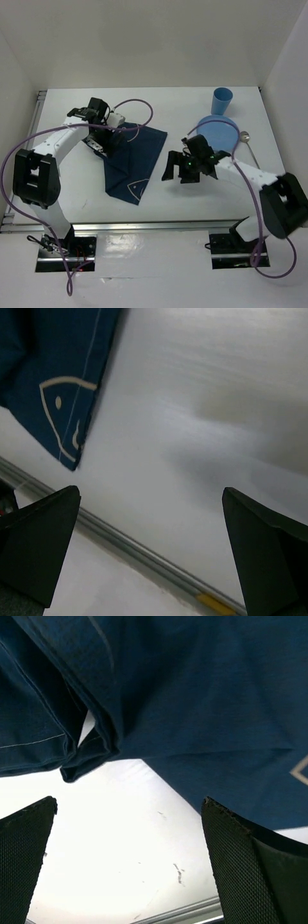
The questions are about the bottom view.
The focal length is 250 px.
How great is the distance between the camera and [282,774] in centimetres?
23.2

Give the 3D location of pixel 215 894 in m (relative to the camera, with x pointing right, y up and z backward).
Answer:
(0.083, -0.168, -0.342)

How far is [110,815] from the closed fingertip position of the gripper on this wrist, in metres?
0.12

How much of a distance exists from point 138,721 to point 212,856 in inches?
4.61

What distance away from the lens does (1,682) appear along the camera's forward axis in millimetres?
168

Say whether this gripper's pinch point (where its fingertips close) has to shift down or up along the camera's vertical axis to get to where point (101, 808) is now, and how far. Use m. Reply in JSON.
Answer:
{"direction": "down", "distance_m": 0.022}

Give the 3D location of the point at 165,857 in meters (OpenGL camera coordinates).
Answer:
(0.014, -0.104, -0.300)

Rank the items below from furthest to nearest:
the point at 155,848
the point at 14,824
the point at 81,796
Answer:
the point at 155,848
the point at 81,796
the point at 14,824

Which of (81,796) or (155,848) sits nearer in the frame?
(81,796)

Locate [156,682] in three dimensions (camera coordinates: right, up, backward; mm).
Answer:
(1, 65, -187)

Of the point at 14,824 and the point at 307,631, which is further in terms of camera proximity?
the point at 307,631

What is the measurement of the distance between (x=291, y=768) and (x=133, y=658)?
0.16 meters

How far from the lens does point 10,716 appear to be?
0.549 feet

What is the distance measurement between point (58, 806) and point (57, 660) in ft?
0.61

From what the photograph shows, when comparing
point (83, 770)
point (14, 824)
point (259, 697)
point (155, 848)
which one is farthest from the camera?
point (155, 848)

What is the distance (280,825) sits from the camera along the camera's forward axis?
26.5 centimetres

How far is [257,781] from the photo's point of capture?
0.23 m

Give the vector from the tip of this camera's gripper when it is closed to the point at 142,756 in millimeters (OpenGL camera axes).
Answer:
(6, 29, -71)

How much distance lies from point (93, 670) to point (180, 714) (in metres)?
0.10

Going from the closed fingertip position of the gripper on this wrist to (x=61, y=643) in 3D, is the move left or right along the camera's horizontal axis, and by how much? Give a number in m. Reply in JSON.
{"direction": "left", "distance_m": 0.021}

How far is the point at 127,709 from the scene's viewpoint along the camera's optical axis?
0.635ft

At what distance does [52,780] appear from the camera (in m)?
0.24

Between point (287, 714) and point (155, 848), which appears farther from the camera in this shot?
point (155, 848)

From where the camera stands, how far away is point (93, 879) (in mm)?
326

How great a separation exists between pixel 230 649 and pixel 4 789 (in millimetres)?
239

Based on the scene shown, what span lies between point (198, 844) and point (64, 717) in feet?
0.68

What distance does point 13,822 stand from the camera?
100mm
